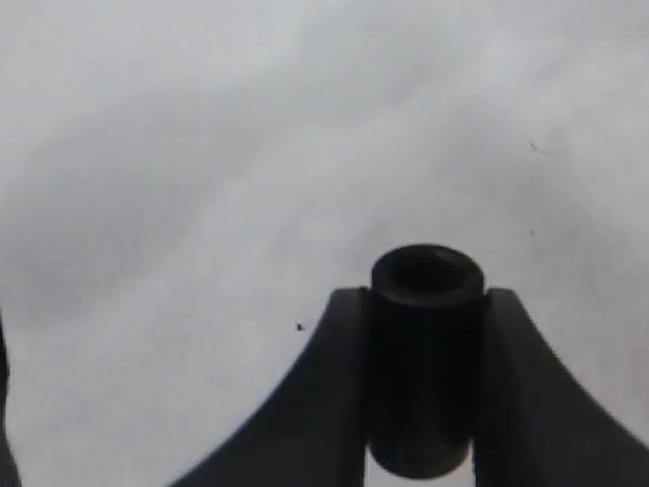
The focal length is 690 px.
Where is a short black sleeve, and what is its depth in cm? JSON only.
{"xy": [422, 412], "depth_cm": 11.2}
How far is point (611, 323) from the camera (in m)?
0.24
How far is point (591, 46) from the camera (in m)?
0.30
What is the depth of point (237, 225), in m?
0.33
